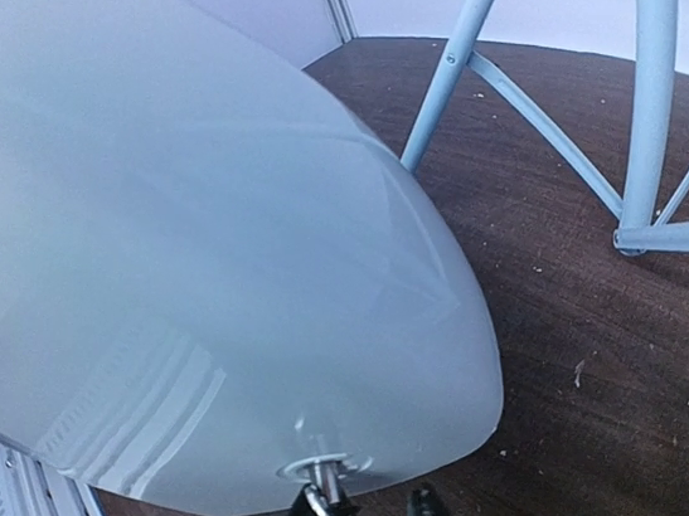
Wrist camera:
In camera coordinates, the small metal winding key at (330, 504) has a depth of 7.6cm.
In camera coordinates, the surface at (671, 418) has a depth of 16.6cm.
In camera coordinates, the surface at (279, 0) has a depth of 66.7cm.
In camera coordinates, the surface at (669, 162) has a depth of 28.7cm.
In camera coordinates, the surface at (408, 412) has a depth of 7.9cm.
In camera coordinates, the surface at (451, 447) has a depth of 9.3cm.
